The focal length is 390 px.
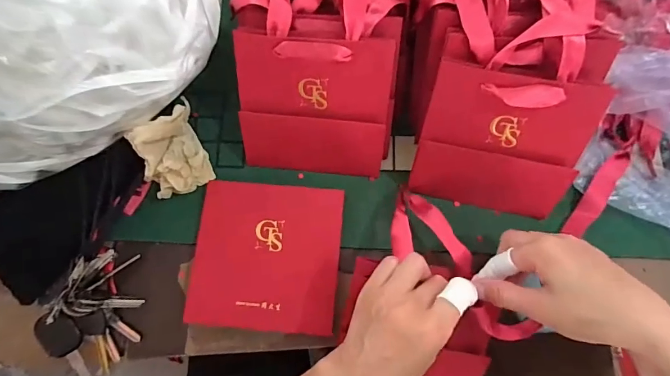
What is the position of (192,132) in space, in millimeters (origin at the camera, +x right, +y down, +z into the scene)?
(-154, -60, 425)

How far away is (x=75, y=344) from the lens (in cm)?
37.7

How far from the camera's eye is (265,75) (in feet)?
1.171

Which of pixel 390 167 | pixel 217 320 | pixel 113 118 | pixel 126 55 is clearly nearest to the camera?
pixel 126 55

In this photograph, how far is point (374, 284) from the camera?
0.995 feet

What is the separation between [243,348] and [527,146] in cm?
32.5

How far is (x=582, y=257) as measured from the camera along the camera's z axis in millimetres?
275

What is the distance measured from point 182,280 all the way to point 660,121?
1.600 ft

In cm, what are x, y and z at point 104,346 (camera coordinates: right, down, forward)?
(-22.0, 15.2, 37.7)

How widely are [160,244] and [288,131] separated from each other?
173mm

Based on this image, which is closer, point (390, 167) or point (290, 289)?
point (290, 289)

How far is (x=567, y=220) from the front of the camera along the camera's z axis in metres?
0.390

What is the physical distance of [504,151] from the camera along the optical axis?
1.182 ft

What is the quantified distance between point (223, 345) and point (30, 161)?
243mm

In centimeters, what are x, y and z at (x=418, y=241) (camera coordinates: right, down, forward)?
(8.3, 5.3, 38.9)

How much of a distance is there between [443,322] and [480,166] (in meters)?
0.168

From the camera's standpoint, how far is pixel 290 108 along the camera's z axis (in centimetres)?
37.2

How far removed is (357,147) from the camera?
0.393 meters

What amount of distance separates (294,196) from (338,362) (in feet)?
0.539

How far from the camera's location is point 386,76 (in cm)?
34.9

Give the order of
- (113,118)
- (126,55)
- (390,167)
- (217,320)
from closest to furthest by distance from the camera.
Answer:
(126,55) < (113,118) < (217,320) < (390,167)

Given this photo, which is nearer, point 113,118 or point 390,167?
point 113,118

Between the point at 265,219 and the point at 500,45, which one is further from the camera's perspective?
the point at 265,219
